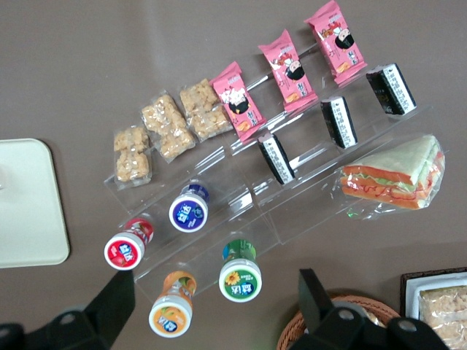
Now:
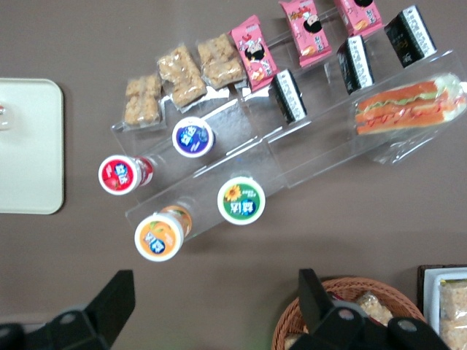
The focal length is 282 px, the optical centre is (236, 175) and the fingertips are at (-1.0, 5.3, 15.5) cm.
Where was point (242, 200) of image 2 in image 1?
[241, 283]
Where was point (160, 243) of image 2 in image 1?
[172, 324]
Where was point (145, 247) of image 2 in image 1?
[159, 327]
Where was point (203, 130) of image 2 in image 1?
[198, 207]
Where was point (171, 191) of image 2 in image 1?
[174, 257]
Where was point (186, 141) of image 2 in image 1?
[183, 219]
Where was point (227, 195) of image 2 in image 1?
[227, 280]
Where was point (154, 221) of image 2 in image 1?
[164, 307]
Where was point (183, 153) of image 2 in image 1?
[181, 229]
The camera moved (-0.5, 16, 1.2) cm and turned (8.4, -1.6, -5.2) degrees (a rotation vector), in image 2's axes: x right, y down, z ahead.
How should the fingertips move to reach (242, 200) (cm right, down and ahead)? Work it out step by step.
Match in image 1: (241, 283)
Lens distortion: small
Corrected for the turn = (241, 283) rotated by (-8.4, 1.6, 5.2) degrees = (237, 334)
Disparity in y = 334 - 200 = 134 px
Pixels from centre = 334 - 175 = 159 px
Depth = (focal length · move down - pixels from centre · move ahead) / disparity = (282 · 16 - 159 · 1.2) / 134 = (4512 - 190.8) / 134 = 4321.2 / 134 = 32.2 cm
Right of the camera = (x - centre x) · depth / focal length = (242 - 236) · 32.2 / 282 = 0.7 cm
Down from the camera = (y - centre y) · depth / focal length = (200 - 175) · 32.2 / 282 = 2.9 cm
From the fingertips = (right, down, depth) - fingertips = (0.7, 2.9, 32.2) - (-1.0, 5.3, 15.5) = (1.7, -2.4, 16.7) cm
Between the fingers? no
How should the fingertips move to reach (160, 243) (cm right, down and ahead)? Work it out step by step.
Match in image 1: (172, 324)
Lens distortion: small
Corrected for the turn = (172, 324) rotated by (-8.4, 1.6, 5.2) degrees = (158, 373)
Disparity in y = 373 - 243 = 130 px
Pixels from centre = 373 - 175 = 198 px
Depth = (focal length · move down - pixels from centre · move ahead) / disparity = (282 · 16 - 198 · 1.2) / 130 = (4512 - 237.6) / 130 = 4274.4 / 130 = 32.9 cm
Right of the camera = (x - centre x) · depth / focal length = (160 - 236) · 32.9 / 282 = -8.9 cm
Down from the camera = (y - centre y) · depth / focal length = (243 - 175) · 32.9 / 282 = 7.9 cm
From the fingertips = (right, down, depth) - fingertips = (-8.9, 7.9, 32.9) - (-1.0, 5.3, 15.5) = (-7.9, 2.6, 17.4) cm
Between the fingers? no
